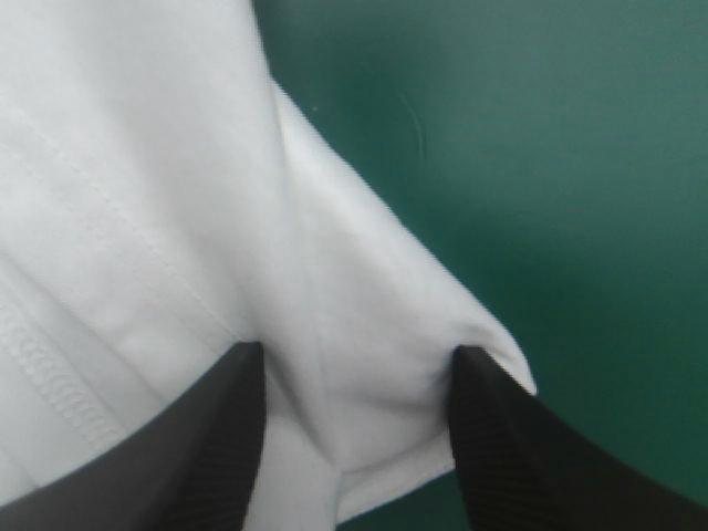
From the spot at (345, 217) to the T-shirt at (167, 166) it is 4 cm.
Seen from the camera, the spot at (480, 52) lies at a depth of 10 cm.
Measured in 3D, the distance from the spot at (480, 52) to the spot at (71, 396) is 11 cm.
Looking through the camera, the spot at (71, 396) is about 12 cm away.
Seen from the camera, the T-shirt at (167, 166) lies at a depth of 10 cm.
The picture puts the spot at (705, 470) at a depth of 13 cm.
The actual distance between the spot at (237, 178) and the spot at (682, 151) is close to 8 cm.
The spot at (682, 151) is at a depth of 10 cm.
